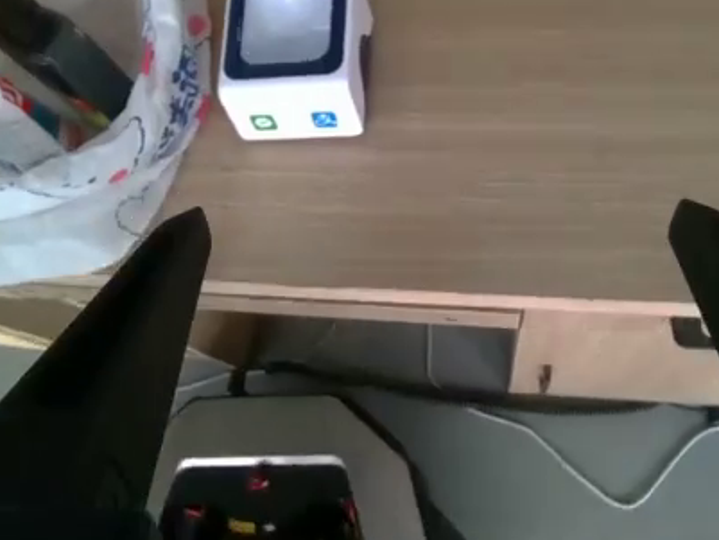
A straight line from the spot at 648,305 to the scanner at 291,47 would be 28.7cm long.
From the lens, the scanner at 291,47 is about 39.5cm away.
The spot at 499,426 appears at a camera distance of 103.7cm.
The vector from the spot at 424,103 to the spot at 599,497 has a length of 81.8cm.
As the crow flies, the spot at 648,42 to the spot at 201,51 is 33.6cm.
